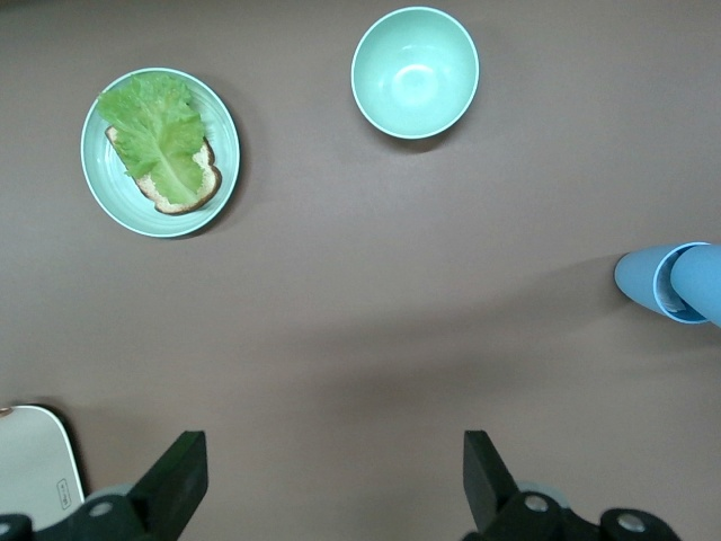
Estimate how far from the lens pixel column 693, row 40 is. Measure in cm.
Around 49 centimetres.
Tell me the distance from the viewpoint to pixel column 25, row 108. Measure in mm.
Approximately 561 millimetres.
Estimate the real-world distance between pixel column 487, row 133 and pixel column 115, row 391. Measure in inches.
I'd say 23 inches.
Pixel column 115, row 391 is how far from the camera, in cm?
Maybe 60 centimetres.
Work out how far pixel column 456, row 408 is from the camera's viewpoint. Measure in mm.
557 millimetres.
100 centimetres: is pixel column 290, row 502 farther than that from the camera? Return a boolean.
false
